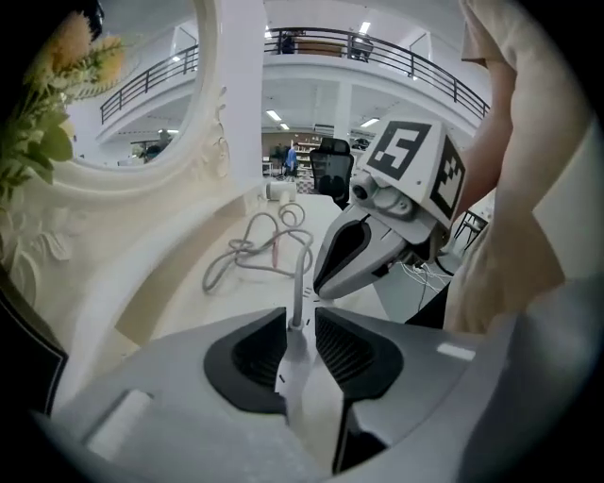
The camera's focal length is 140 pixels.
1. From the camera's viewpoint, is point (317, 179) closer in than point (274, 238)?
no
2. Report the depth value at point (189, 218). Use inches. A rough figure will do.
about 8 inches
3. depth of point (260, 284)
Use inches. A rough figure will do.
about 8 inches
4. please estimate depth for point (171, 226)
Use inches. A rough figure will do.
about 7 inches
5. Which is nearer in depth, point (255, 245) or point (228, 149)?
point (255, 245)
6. Checking: how far is point (189, 218) from point (228, 149) (inches)? A rough figure will do.
about 15 inches
7. what's the real distance point (260, 284) to point (255, 245)
Use inches. A rough figure will do.
about 4 inches
